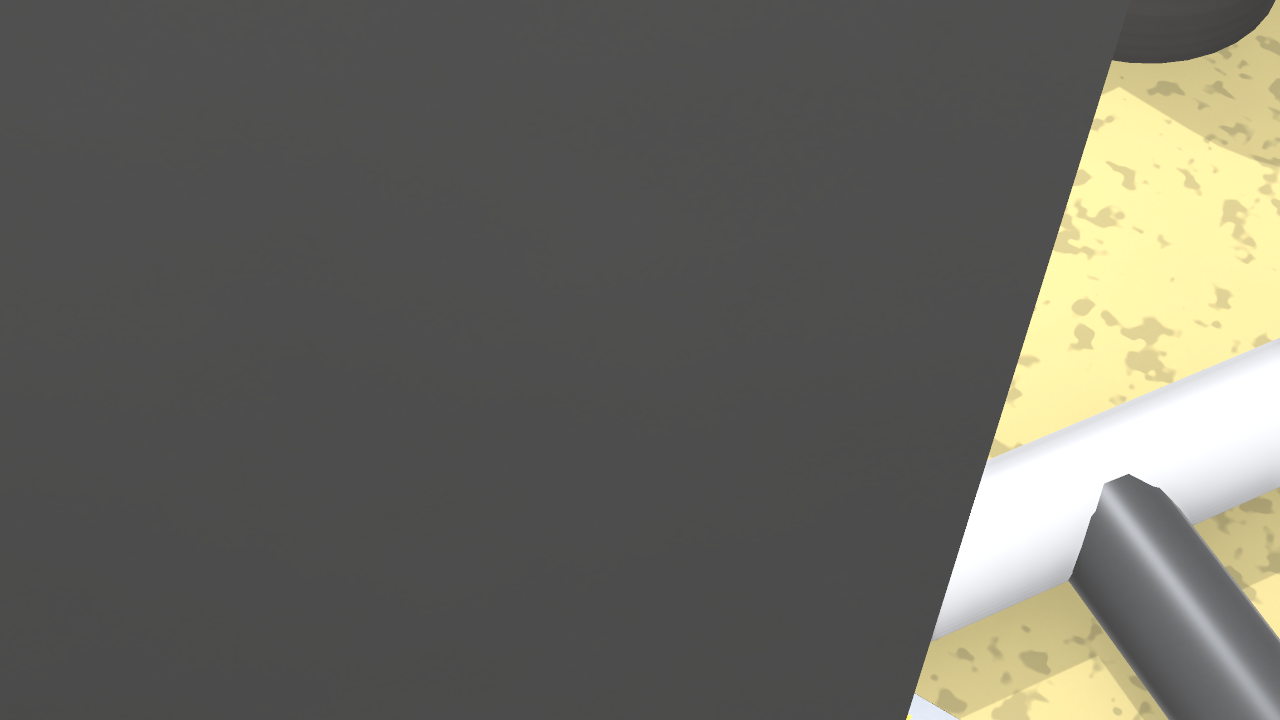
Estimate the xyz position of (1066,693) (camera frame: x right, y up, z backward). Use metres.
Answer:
(0.080, -0.062, -0.462)

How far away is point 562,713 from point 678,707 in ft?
0.045

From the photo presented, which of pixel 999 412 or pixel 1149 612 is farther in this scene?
pixel 1149 612

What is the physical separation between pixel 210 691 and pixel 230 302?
0.073 m

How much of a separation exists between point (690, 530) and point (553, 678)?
0.034 metres

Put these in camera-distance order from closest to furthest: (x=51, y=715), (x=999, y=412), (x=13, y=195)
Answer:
(x=13, y=195), (x=999, y=412), (x=51, y=715)

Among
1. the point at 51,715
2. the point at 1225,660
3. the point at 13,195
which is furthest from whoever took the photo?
the point at 1225,660

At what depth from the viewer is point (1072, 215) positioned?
53.4 centimetres

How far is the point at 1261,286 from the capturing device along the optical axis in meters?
0.526

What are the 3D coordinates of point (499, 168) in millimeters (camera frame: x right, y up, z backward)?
(-12, 17, -215)

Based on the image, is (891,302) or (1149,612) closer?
(891,302)

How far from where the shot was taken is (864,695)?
0.955ft

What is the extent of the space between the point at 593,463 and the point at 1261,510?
0.891 ft

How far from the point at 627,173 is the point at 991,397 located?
0.163 ft

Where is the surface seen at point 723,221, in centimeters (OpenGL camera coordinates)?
(0.7, 1.2, -22.2)

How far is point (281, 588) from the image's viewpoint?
26.9 centimetres

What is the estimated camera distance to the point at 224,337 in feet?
0.766

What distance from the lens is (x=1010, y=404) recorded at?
1.647 feet

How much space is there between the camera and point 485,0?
19.9 centimetres

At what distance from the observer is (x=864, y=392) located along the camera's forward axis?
24.3cm

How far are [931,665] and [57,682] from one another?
8.58 inches

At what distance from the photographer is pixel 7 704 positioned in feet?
0.944
